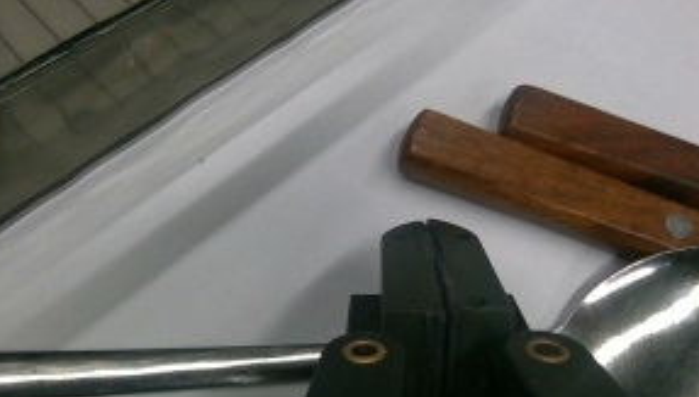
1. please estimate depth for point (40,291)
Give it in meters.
around 0.111 m
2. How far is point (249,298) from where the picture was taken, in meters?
around 0.111 m
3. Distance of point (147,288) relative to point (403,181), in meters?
around 0.061 m
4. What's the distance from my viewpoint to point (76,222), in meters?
around 0.118 m
